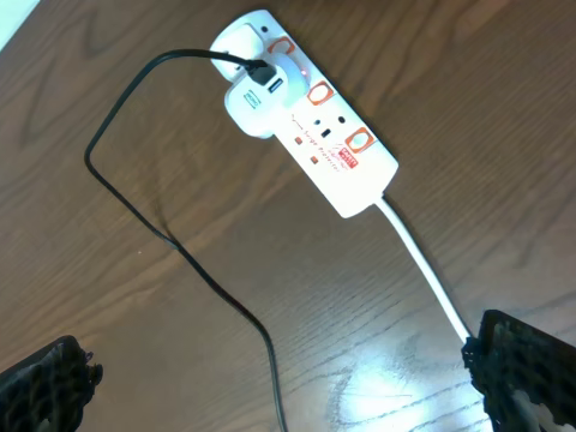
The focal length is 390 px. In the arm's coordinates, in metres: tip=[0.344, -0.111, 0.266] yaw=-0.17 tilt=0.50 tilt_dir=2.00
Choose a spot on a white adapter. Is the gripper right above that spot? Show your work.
White adapter: pixel (289, 107)
Going straight down, the gripper lands at: (356, 248)
Gap right in the image ≈ -0.051 m
Gap up in the image ≈ 0.118 m
Image right, in the arm's axes = (cos(yaw), sin(yaw)) = (cos(-0.17), sin(-0.17)) = (0.986, -0.169)
Image up, in the arm's axes = (-sin(yaw), cos(yaw)) = (0.169, 0.986)
Move = gap right * image right + gap up * image up = -0.051 * (0.986, -0.169) + 0.118 * (0.169, 0.986) = (-0.030, 0.125) m
Goal = tip + move = (0.344, -0.111) + (-0.030, 0.125) = (0.314, 0.014) m
Distance to move = sqrt((-0.030)^2 + 0.125^2) = 0.129 m
Lined up (within 0.02 m)? 0.129 >= 0.02, so no
